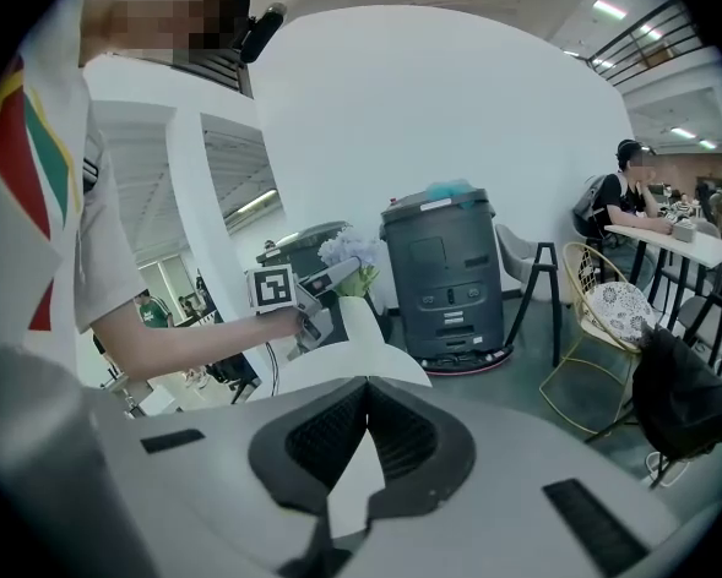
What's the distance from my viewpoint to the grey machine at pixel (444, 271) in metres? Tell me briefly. Approximately 0.84 meters.
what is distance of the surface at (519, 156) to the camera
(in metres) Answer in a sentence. I'd say 1.00 meters.
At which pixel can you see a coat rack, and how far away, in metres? I can't answer that: there isn't a coat rack in the photo.
